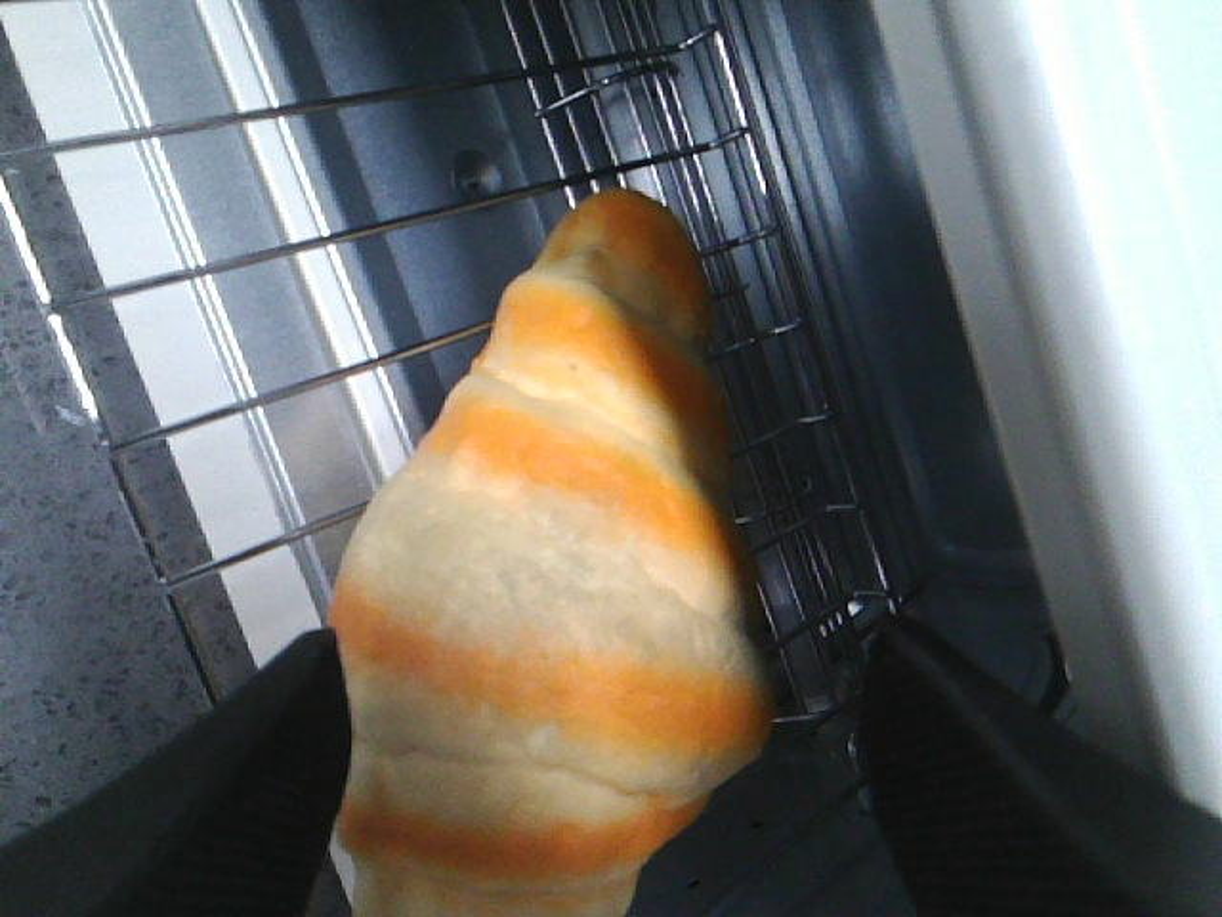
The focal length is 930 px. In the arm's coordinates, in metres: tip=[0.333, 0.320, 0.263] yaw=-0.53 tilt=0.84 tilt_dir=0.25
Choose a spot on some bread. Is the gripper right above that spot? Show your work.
Bread: pixel (545, 591)
Where the gripper would land: (508, 686)
Gap right in the picture ≈ 0.006 m
Gap up in the picture ≈ 0.014 m
Picture right, in the arm's axes = (cos(yaw), sin(yaw)) = (cos(-0.53), sin(-0.53)) = (0.863, -0.506)
Picture up, in the arm's axes = (-sin(yaw), cos(yaw)) = (0.506, 0.863)
Move = gap right · picture right + gap up · picture up = 0.006 · (0.863, -0.506) + 0.014 · (0.506, 0.863) = (0.012, 0.009) m
Target = tip + move = (0.333, 0.320) + (0.012, 0.009) = (0.345, 0.329) m
Distance to move = √(0.012² + 0.009²) = 0.015 m
Lined up (within 0.02 m)? 0.015 < 0.02, so yes
